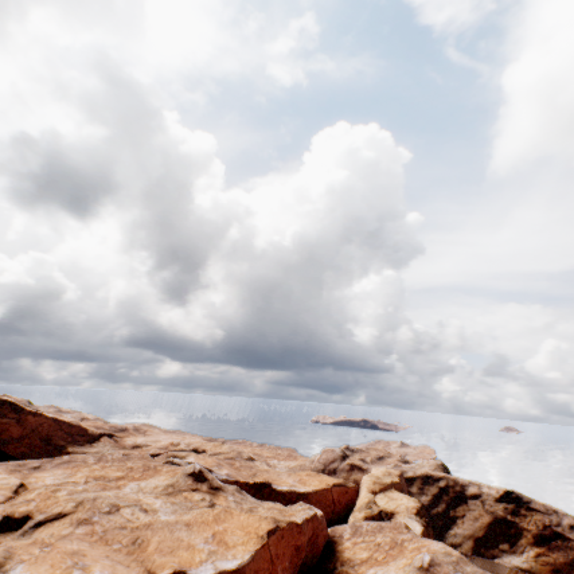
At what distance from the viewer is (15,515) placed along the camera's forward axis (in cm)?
3045

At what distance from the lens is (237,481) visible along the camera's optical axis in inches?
2196

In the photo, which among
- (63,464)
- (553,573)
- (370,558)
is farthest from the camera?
(553,573)

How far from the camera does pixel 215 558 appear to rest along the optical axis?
1121 inches

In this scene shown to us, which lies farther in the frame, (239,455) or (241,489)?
(239,455)

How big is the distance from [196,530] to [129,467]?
23.7 meters

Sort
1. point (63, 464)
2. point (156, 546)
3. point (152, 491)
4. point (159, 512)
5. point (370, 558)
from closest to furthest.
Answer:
point (156, 546) → point (159, 512) → point (370, 558) → point (152, 491) → point (63, 464)

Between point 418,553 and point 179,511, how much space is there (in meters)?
24.3

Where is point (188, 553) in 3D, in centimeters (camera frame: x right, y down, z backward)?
(-722, 1967, -2900)

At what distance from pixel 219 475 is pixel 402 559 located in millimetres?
26129

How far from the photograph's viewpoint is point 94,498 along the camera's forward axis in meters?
34.5

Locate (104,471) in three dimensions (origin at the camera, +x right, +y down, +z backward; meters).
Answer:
(-22.59, 22.98, -49.45)

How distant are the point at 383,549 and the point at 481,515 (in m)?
28.6

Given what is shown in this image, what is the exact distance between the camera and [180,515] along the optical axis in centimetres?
3586

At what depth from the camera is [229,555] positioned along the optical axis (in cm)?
2884

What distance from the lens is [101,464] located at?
2016 inches

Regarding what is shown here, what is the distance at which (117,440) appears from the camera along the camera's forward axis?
7261cm

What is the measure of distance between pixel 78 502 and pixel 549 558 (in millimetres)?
61036

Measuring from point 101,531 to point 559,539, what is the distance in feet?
199

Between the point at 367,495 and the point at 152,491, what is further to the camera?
the point at 367,495

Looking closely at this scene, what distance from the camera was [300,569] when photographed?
41621 mm

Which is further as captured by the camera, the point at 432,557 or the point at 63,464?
the point at 63,464

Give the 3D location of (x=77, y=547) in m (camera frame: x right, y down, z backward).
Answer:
(-14.06, 17.58, -26.14)
